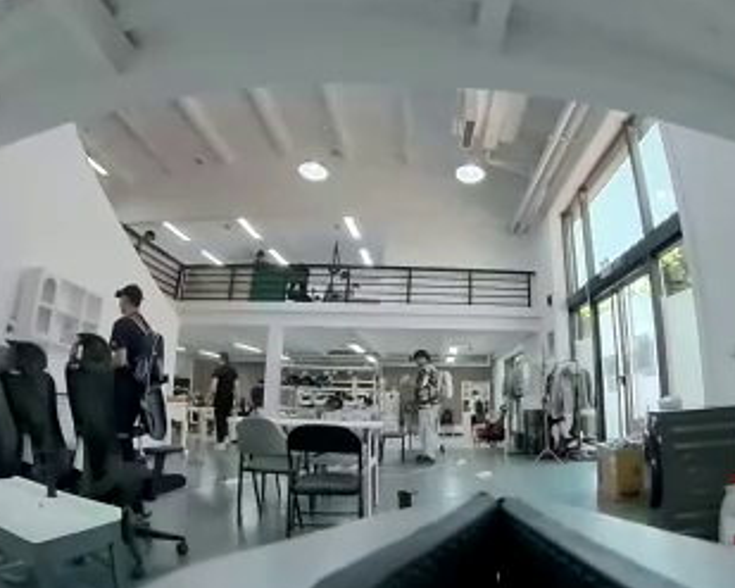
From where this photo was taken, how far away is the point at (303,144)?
About 7.02 m from the camera.
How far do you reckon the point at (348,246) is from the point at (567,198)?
roughly 4.22 m
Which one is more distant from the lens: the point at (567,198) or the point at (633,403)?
The point at (567,198).
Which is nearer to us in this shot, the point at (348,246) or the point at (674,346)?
The point at (674,346) is nearer.
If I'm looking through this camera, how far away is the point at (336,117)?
I'd estimate 6.15 m.
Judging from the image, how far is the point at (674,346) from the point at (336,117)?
About 6.12 m.
